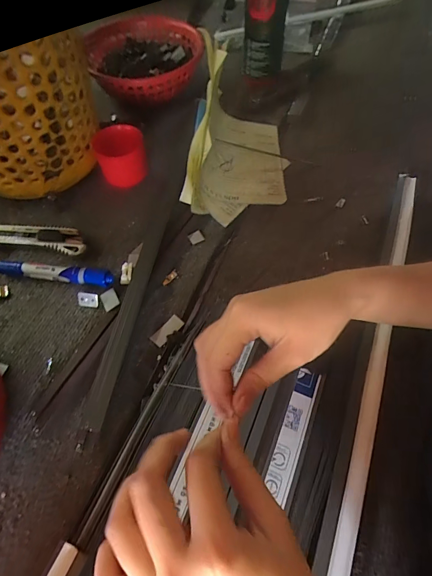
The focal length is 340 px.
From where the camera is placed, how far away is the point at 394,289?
27.1 cm

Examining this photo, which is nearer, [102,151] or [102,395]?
[102,395]

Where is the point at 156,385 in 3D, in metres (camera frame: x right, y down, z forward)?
(-0.059, 0.096, 0.337)

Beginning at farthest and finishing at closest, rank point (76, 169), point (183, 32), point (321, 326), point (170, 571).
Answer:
point (183, 32) > point (76, 169) > point (321, 326) > point (170, 571)

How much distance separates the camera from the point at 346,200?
0.46 m

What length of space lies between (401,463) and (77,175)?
0.46 metres

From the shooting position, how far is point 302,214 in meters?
0.44

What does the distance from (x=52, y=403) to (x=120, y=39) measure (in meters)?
0.53

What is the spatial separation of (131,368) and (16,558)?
166mm

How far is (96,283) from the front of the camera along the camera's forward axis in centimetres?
37.8

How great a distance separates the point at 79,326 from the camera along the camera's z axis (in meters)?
0.36

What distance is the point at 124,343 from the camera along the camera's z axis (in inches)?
13.80

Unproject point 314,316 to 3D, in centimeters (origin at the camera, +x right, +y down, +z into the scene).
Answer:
(6.9, 2.0, 24.0)

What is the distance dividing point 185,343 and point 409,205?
33.2cm

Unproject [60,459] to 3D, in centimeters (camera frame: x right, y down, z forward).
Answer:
(-13.6, 15.1, 30.1)

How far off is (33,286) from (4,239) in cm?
6.9

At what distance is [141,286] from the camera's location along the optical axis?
0.38 meters

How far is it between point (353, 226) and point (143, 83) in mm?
348

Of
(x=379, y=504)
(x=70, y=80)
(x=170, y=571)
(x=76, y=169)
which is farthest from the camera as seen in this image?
(x=76, y=169)

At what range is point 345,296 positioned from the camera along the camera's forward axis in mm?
251

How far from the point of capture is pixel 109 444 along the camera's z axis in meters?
0.30

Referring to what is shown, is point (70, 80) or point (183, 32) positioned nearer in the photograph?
point (70, 80)

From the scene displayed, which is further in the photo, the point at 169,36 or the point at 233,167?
the point at 169,36
